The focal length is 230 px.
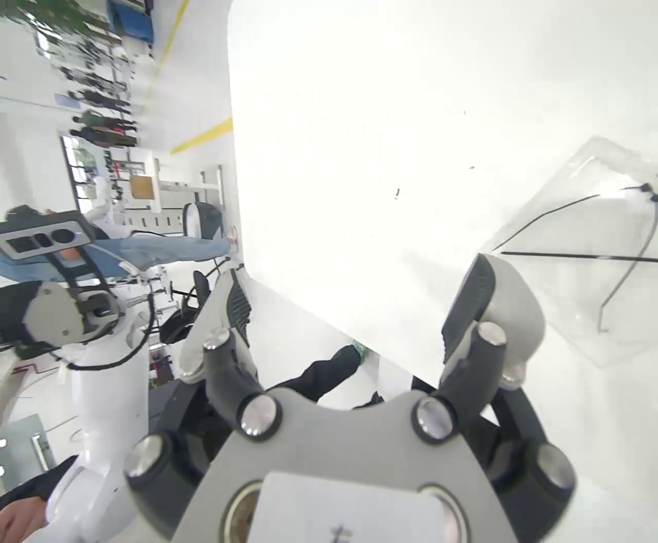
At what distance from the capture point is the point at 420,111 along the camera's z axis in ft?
0.73

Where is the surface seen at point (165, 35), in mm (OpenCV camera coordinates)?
(-2708, -3230, 3376)

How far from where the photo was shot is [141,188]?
2.36m

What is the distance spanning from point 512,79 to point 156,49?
599.0 cm

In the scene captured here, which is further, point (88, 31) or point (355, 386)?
point (88, 31)

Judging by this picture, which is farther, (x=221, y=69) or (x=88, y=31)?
(x=88, y=31)

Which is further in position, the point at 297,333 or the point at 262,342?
the point at 262,342

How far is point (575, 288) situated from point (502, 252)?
0.163 ft

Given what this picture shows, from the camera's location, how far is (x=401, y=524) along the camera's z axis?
0.04 metres

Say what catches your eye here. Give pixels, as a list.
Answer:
- clear plastic sheet (566, 319)
- thin black zip tie (566, 255)

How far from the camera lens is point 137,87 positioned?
4.87 meters

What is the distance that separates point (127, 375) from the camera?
359mm

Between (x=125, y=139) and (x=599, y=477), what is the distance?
7.55 m

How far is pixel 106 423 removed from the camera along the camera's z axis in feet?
1.16

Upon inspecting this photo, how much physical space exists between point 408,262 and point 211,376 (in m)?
0.22

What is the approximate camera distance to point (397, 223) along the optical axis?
260 mm

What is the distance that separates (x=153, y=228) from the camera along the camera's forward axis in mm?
3051

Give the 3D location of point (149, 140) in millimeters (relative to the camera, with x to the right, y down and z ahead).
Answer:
(-4372, -2492, 5047)
